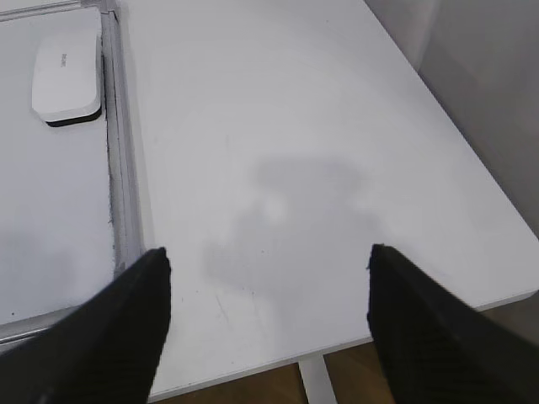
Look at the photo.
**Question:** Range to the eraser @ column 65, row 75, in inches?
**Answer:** around 16.4 inches

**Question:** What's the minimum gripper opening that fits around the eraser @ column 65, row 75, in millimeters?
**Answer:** around 66 millimeters

